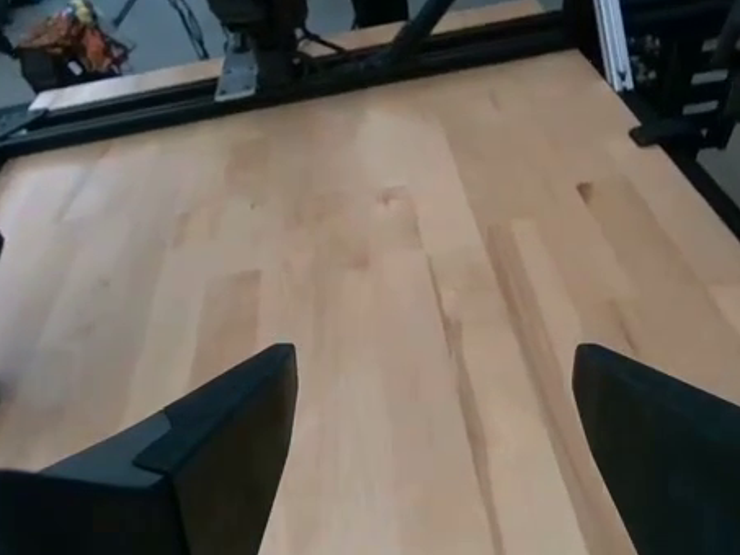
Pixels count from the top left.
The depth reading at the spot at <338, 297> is 42.0 centimetres.
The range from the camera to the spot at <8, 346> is 44.5 centimetres.
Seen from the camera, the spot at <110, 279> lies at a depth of 48.2 centimetres.
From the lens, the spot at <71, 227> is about 55.0 centimetres away.
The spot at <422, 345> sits 37.4 centimetres from the camera.
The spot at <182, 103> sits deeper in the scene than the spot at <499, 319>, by 29.6 centimetres.
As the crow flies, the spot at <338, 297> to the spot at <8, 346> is 28.1 centimetres.
